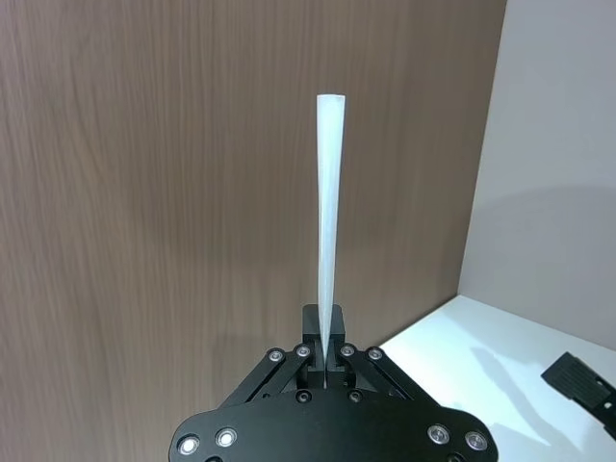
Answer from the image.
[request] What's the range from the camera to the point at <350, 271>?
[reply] Approximately 46.3cm
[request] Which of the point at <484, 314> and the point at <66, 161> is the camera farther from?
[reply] The point at <484, 314>
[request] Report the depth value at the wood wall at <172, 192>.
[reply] Approximately 27.1cm
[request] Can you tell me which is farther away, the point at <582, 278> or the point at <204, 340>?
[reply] The point at <582, 278>
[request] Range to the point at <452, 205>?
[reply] Approximately 62.1cm
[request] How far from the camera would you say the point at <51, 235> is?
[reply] Approximately 22.3cm
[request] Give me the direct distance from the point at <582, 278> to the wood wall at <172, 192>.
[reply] Approximately 62.5cm
